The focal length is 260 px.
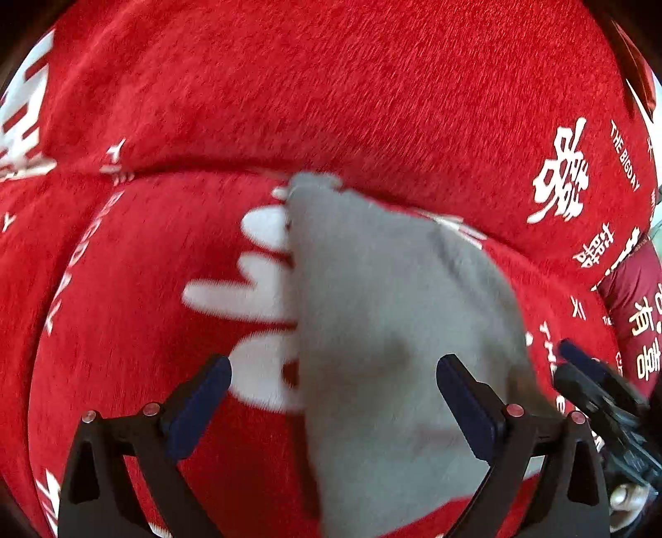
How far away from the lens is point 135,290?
162 millimetres

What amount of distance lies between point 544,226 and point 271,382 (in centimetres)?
44.5

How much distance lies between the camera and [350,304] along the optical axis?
16.3 cm

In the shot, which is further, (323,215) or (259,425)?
(323,215)

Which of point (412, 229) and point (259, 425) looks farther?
point (412, 229)

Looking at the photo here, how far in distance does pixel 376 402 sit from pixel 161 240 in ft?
0.721

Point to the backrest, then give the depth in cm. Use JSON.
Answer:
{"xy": [331, 83], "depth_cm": 16.4}

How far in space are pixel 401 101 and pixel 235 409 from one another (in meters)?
0.271

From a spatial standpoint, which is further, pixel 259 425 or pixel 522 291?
pixel 522 291

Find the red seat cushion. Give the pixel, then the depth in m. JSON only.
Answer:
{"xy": [124, 331], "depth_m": 0.143}

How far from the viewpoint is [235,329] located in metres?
0.168

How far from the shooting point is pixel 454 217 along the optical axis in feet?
1.067

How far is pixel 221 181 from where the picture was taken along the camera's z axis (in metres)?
0.251

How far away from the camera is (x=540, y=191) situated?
25.1cm

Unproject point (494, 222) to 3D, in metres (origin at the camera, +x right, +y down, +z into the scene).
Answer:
(0.236, -0.088, 0.314)

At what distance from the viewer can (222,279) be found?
0.617 ft

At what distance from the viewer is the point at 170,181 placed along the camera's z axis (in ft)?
0.765

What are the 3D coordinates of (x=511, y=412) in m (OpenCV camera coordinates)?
(0.060, 0.043, 0.062)

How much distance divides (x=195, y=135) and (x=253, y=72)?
8.0cm
